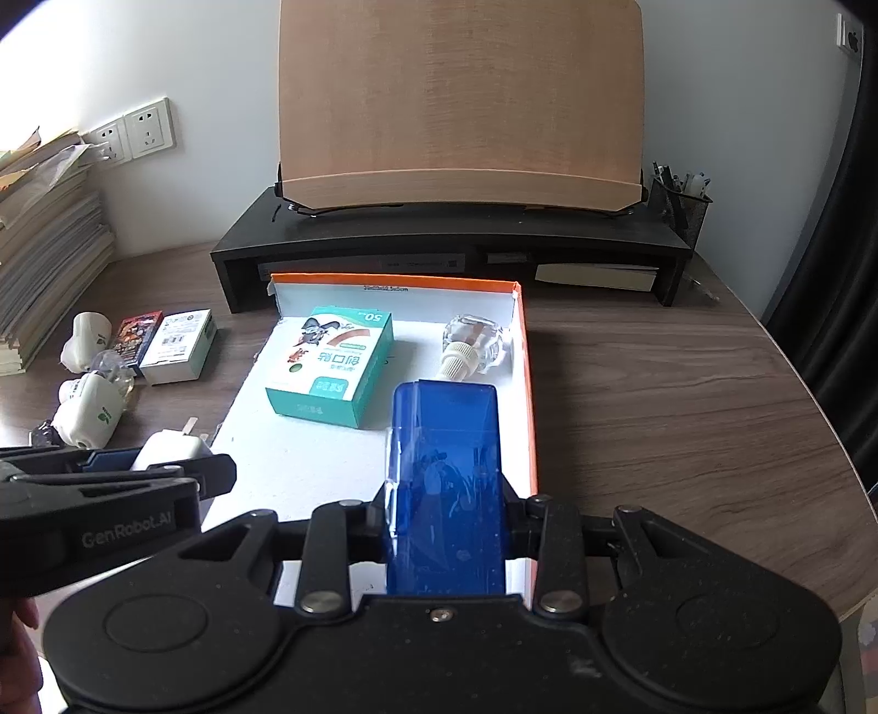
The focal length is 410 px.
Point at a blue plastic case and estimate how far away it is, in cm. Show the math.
Location: (444, 488)
Opposite edges: (390, 488), (502, 487)
Size in the image = sqrt((502 - 390)^2 + (488 - 487)^2) = 112 px
Real size ≈ 2.8 cm
Distance = focal length * real size / size in the image = 410 * 2.8 / 112 = 10.2 cm
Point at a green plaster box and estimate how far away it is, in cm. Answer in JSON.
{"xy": [332, 366], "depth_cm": 28.5}
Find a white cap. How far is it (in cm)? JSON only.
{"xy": [459, 360], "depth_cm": 30.1}
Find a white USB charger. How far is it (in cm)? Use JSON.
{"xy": [164, 448], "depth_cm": 15.5}
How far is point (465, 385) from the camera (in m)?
0.12
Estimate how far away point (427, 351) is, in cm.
33.9
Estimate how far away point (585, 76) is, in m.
0.32
